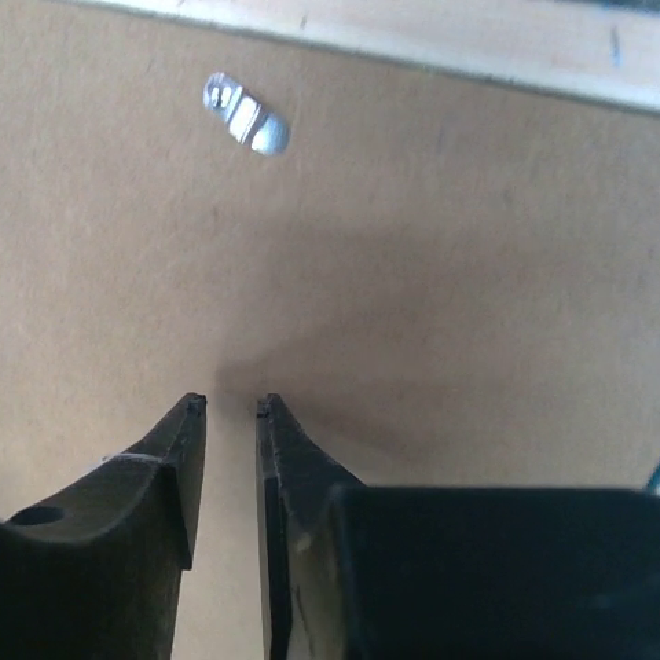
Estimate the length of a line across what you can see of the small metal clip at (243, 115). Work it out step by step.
Physical size ~ 2.4 cm
Opposite edges: (205, 85), (283, 148)
Size in pixels = sqrt((283 - 205)**2 + (148 - 85)**2) = 100 px
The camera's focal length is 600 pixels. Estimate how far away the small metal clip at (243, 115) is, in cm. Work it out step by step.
Distance = focal length * physical size / size in pixels = 600 * 2.4 / 100 = 14.4 cm
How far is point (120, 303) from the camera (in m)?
0.174
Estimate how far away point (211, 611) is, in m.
0.208
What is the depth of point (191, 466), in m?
0.133
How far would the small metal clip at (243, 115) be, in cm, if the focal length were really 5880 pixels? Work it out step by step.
Distance = focal length * physical size / size in pixels = 5880 * 2.4 / 100 = 141.1 cm
